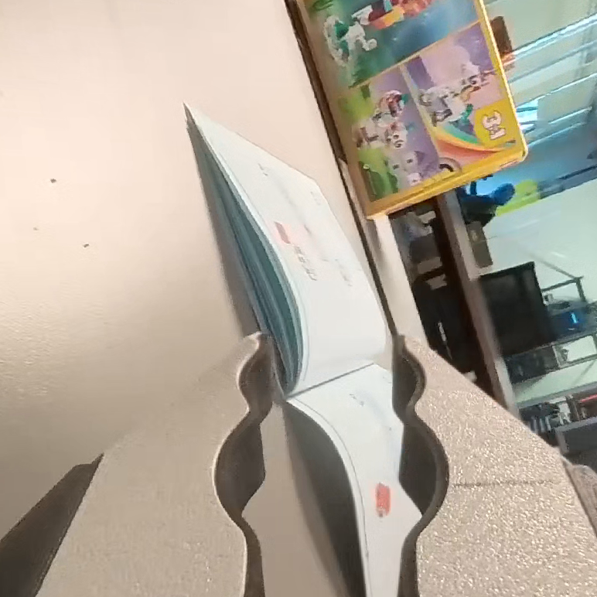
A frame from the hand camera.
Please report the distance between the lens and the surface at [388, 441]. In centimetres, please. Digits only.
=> 31.8
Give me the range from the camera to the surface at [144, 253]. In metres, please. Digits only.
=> 0.202
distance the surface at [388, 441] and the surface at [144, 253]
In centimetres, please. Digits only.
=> 17.5
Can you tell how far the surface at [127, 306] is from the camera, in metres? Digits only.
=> 0.182
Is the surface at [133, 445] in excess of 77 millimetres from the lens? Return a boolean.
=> true
